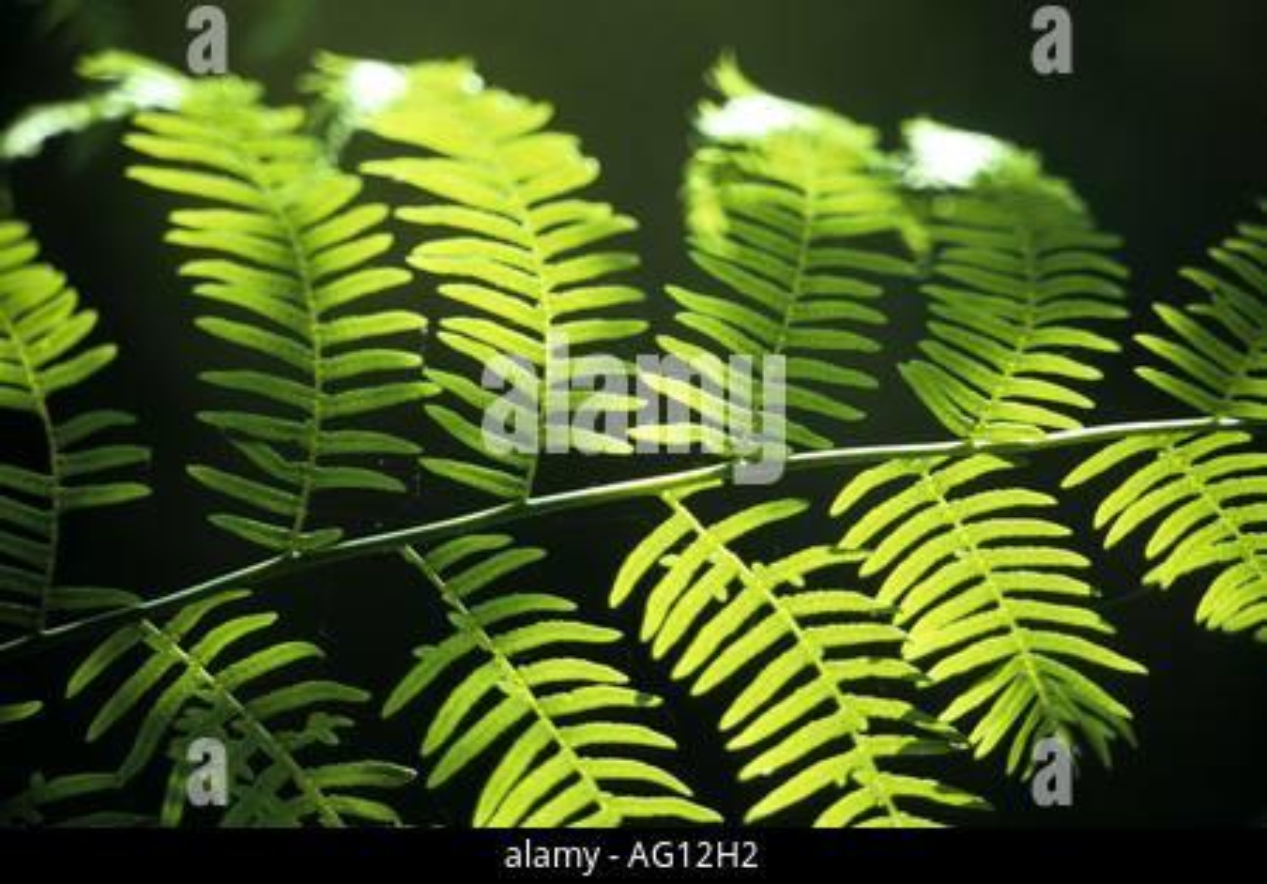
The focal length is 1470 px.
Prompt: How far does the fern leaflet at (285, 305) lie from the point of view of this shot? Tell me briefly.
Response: Estimated at 236 millimeters.

